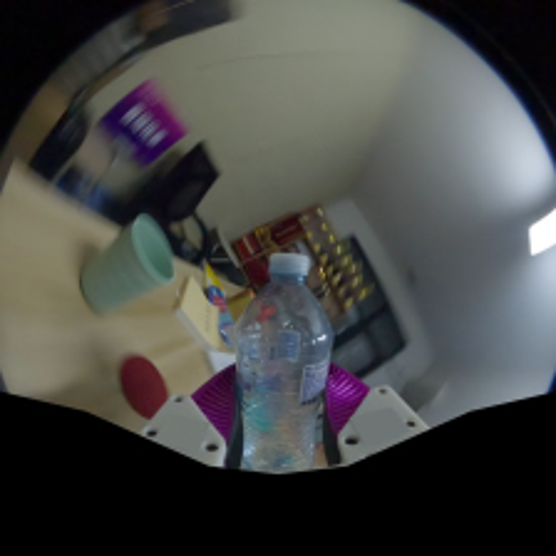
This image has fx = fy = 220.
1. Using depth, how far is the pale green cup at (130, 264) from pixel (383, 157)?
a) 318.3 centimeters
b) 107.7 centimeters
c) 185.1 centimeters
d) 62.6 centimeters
a) 318.3 centimeters
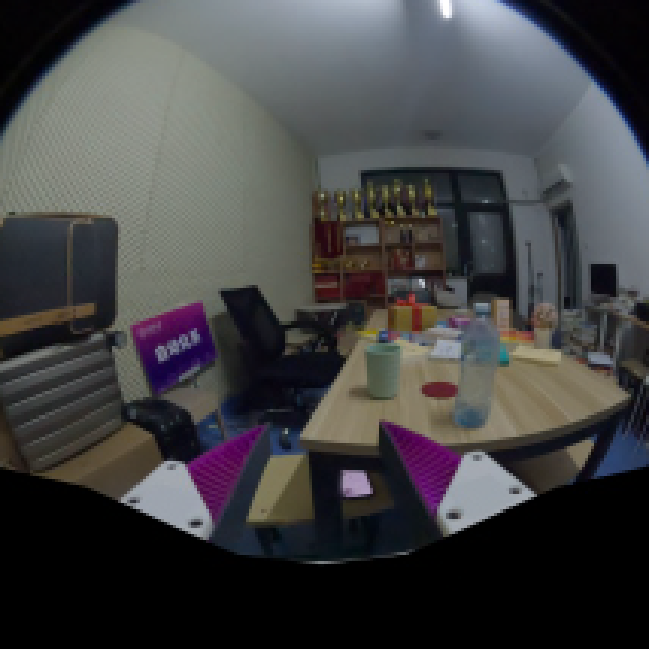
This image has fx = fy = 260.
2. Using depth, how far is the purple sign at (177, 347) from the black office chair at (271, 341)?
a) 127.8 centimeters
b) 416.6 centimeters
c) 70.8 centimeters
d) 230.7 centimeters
c) 70.8 centimeters
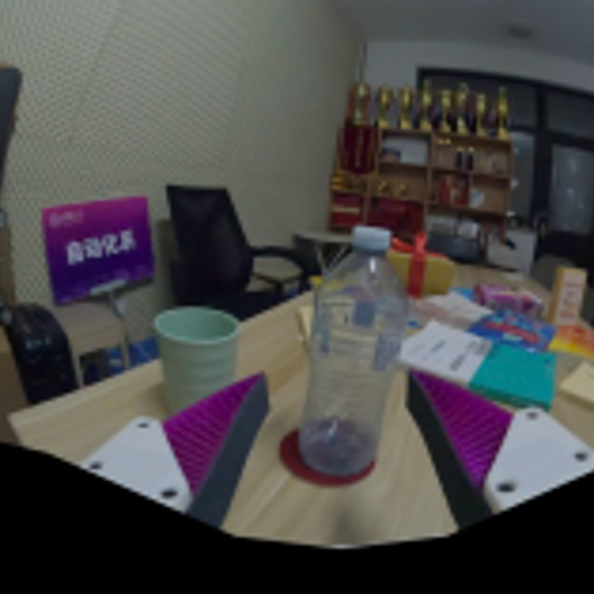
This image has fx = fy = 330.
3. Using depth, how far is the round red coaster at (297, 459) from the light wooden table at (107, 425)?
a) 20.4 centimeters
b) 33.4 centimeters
a) 20.4 centimeters
